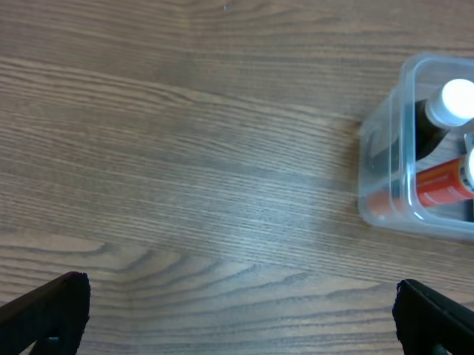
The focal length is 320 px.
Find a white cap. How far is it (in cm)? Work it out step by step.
Position in the image: (455, 103)
Edges: (443, 86), (466, 122)
Span in the image = √((466 - 443)² + (122 - 86)²) = 43 px
True span ≈ 2.8 cm
Depth = focal length × true span / span in the image = 320 × 2.8 / 43 = 20.8 cm
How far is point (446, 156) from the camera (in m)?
0.33
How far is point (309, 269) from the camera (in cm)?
29.1
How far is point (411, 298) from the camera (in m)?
0.09
